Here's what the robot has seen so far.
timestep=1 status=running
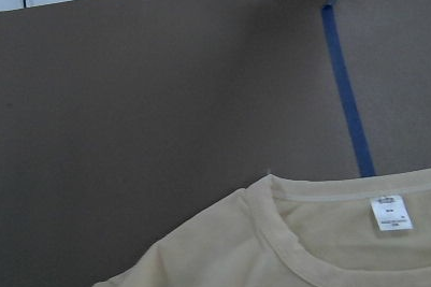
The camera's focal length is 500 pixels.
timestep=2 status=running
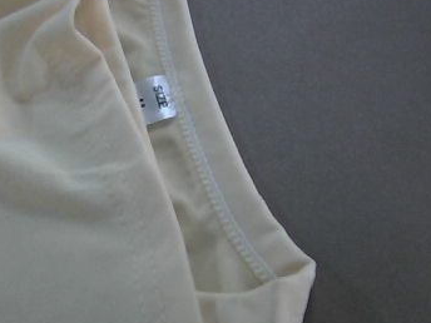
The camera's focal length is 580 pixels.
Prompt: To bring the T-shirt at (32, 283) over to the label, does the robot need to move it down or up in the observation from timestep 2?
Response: Up

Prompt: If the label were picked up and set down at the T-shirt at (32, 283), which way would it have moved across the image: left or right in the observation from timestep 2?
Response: Left

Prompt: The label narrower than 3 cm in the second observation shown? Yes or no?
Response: Yes

